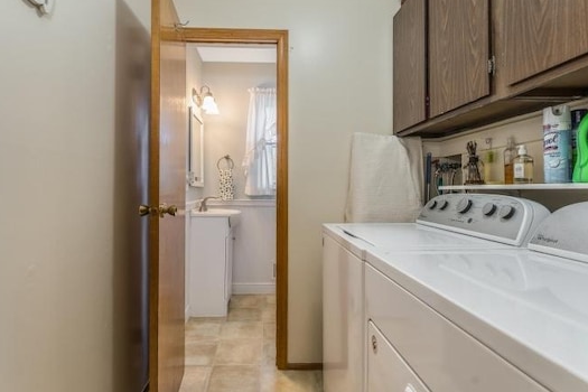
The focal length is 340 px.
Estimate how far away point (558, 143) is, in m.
1.13
